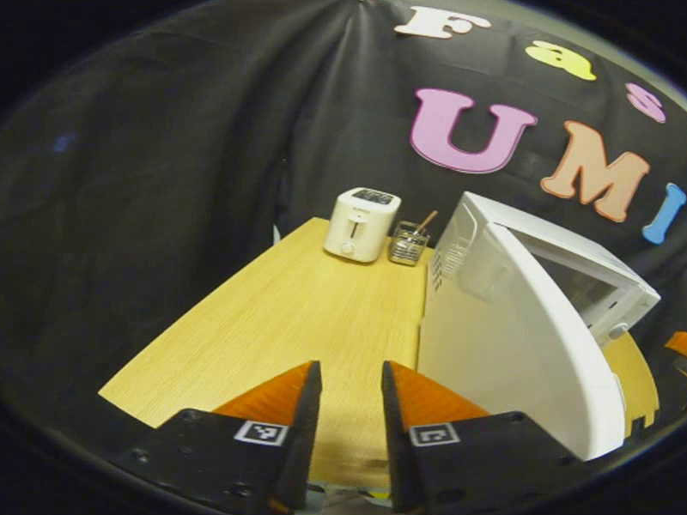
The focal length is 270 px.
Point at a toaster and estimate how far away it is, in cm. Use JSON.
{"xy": [361, 224], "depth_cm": 55.8}
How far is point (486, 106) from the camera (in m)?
0.542
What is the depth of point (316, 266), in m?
0.569
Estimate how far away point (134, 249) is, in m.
0.378
